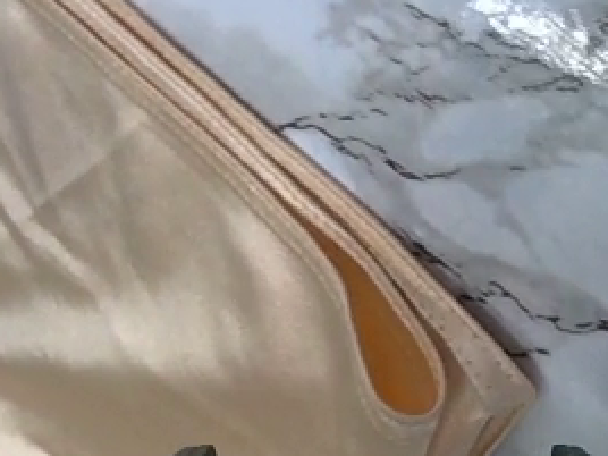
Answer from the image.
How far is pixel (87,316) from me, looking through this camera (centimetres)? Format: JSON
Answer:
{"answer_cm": 30}
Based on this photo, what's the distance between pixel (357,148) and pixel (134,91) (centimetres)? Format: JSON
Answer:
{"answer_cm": 7}
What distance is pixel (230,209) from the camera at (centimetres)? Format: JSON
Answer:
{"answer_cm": 22}
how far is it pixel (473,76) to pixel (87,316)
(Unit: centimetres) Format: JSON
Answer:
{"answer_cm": 18}
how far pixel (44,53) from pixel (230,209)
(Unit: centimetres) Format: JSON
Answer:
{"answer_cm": 8}
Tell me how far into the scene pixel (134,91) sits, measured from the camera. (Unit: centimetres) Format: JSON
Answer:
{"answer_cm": 23}
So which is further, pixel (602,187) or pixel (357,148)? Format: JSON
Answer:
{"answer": "pixel (357,148)"}
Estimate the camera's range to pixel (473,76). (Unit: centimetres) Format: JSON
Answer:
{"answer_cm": 15}
